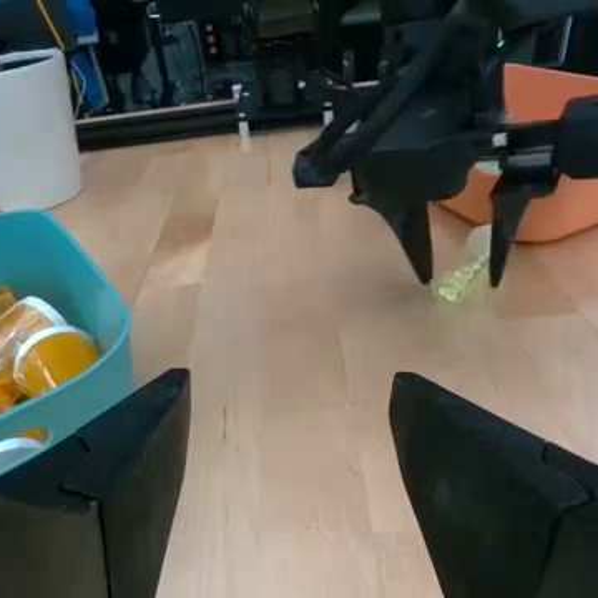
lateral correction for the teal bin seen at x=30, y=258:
left
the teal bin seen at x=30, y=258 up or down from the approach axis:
down
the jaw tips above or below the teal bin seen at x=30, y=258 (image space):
below
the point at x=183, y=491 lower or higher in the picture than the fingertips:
lower
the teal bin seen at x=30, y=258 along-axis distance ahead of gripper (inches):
10.3
